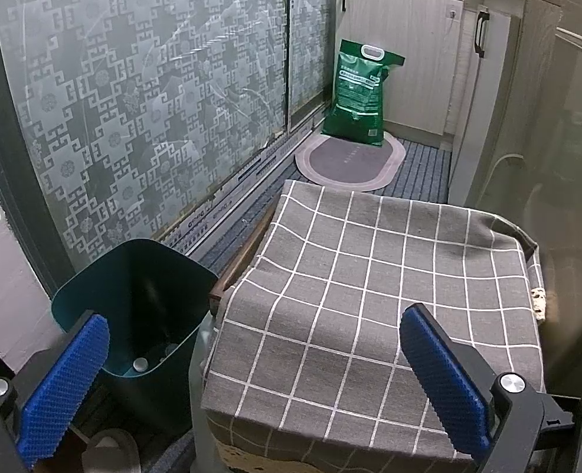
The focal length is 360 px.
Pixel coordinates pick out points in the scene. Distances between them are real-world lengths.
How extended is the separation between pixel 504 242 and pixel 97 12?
63.9 centimetres

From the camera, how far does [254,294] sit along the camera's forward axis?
0.907 ft

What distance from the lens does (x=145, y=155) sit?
2.163 feet

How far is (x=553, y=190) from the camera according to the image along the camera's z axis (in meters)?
0.347

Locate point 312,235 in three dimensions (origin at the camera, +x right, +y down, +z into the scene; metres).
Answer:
(0.021, 0.000, 0.356)

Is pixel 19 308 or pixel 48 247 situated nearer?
pixel 19 308

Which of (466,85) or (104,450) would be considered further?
(466,85)

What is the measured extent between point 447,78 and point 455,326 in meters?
1.344

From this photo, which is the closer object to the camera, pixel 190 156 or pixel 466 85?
pixel 190 156

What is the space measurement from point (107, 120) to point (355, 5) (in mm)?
1193

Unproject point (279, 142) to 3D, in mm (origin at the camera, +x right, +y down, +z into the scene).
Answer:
(-37, -326, 1227)

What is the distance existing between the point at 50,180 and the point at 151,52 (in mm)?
299

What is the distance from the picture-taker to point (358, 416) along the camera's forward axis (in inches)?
9.06

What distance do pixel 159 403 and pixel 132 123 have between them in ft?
1.582

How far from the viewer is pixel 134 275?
60.5cm

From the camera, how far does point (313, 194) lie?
0.386 metres

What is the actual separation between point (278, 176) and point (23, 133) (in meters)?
0.930

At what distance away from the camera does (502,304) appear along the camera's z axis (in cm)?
28.3

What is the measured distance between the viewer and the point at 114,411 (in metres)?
0.593

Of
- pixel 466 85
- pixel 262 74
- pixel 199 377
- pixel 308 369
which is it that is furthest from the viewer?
pixel 466 85

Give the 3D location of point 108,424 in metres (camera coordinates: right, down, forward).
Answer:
(-0.340, 0.375, 0.570)

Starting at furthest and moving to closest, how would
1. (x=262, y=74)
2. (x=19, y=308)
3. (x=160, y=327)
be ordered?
1. (x=262, y=74)
2. (x=160, y=327)
3. (x=19, y=308)

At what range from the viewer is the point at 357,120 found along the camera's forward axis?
1.425 metres
